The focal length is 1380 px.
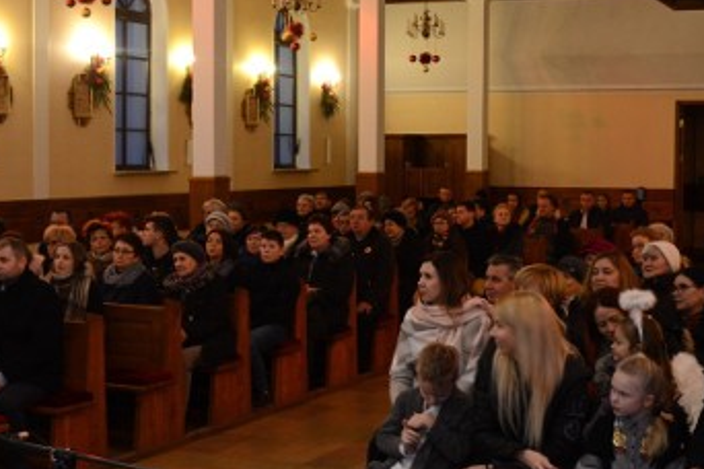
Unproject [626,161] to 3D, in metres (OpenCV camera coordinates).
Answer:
(4.37, -1.16, 22.16)

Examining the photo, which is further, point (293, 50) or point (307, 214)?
point (293, 50)

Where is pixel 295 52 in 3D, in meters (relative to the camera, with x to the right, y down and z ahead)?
(-0.89, -2.85, 21.58)

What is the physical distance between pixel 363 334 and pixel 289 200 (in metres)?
9.53

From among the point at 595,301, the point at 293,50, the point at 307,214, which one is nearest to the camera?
the point at 595,301

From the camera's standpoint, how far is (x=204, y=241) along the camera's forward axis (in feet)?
34.5

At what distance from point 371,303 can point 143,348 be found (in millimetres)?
3409

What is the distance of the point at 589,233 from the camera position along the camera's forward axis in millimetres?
13706

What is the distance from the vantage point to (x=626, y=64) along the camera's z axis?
72.4 feet

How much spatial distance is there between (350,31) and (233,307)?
45.9 feet

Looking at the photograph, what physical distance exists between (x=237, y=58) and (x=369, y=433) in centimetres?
1161

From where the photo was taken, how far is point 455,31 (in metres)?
23.2

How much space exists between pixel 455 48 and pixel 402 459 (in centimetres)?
1848

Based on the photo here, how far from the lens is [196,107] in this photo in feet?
46.9

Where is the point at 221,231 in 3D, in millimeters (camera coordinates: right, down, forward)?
(-1030, -24, 10838)

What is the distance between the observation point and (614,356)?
564cm

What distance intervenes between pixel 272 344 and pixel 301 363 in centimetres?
32

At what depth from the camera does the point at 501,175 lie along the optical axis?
75.6 feet

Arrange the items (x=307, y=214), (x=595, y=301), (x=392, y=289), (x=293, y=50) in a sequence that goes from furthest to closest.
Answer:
(x=293, y=50) > (x=307, y=214) > (x=392, y=289) > (x=595, y=301)

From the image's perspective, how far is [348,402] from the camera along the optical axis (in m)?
10.2

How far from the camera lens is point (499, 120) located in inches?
907

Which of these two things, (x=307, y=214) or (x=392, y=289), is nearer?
(x=392, y=289)
